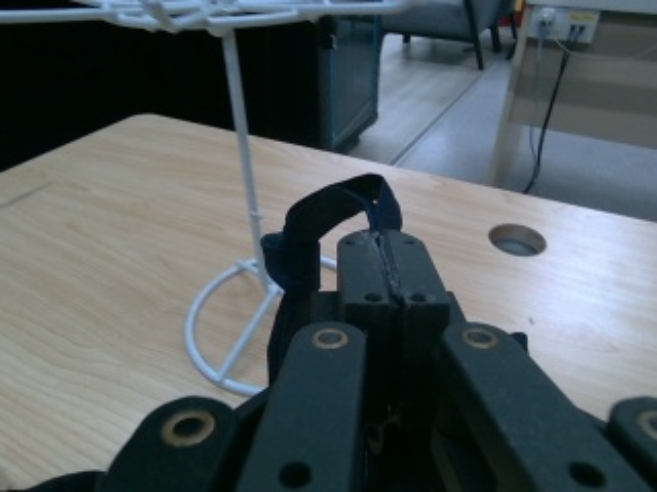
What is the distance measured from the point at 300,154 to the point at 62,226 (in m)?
0.257

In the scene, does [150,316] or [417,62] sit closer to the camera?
[150,316]

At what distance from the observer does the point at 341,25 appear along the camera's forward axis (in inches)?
63.72

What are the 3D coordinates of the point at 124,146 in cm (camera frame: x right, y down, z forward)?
(-25.7, -12.6, 56.8)

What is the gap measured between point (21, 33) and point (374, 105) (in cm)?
145.5

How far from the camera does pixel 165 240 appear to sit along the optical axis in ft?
1.304

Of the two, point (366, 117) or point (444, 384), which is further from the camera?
point (366, 117)

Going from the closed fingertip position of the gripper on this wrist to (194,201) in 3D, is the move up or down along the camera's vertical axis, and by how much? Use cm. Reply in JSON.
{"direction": "up", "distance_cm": 5.3}

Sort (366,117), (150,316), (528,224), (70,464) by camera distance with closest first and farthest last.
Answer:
1. (70,464)
2. (150,316)
3. (528,224)
4. (366,117)

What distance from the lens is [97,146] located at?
571 millimetres

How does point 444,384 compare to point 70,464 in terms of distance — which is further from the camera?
point 70,464

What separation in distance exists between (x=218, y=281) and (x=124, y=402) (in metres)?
0.110

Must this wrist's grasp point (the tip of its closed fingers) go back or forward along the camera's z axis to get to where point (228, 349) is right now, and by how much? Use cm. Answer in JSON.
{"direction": "forward", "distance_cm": 18.9}

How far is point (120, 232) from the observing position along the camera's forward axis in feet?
1.351

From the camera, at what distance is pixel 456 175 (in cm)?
185.8

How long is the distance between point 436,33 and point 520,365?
339.3 cm

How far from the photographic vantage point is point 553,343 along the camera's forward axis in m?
0.298

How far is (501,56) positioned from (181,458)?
382.5 centimetres

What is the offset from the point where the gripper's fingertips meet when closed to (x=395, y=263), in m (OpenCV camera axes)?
(0.002, -0.005, -0.018)

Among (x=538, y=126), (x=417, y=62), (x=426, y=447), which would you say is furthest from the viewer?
(x=417, y=62)

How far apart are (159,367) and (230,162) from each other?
285mm

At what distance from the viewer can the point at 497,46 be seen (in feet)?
11.310

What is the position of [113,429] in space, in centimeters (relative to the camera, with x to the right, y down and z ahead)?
(-12.3, 10.5, 25.7)

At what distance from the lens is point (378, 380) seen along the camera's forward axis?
0.085 meters

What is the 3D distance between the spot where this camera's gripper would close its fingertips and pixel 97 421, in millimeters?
229

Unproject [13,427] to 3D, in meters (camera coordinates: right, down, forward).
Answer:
(-0.182, 0.105, 0.260)

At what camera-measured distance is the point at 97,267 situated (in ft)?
1.218
